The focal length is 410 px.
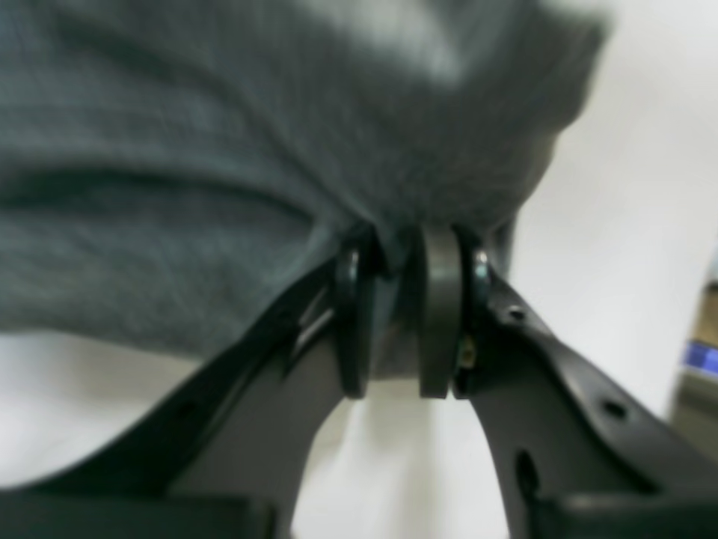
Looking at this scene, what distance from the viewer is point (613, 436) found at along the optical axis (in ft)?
0.169

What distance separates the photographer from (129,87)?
0.105 metres

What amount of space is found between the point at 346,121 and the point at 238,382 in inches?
2.85

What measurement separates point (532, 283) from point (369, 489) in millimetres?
84

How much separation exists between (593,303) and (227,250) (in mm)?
116

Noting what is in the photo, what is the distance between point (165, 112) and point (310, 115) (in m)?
0.035

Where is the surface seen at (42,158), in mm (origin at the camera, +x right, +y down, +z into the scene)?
(-71, -25, 101)

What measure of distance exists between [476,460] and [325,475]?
4.9 centimetres

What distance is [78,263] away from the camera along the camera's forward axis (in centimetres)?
10.7

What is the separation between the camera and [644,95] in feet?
0.409

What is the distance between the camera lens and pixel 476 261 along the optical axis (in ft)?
0.288

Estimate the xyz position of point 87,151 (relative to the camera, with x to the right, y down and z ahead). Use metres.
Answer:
(-0.063, -0.027, 0.103)

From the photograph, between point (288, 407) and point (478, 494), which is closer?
point (288, 407)

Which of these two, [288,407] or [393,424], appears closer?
[288,407]

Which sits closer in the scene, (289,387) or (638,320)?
(289,387)

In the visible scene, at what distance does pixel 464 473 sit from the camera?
0.129 m

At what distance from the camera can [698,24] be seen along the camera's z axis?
12.3 centimetres

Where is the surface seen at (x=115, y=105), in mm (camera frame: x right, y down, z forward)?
(-57, -39, 104)

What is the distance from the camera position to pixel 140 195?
4.31 inches

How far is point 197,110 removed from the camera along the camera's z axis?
0.353ft
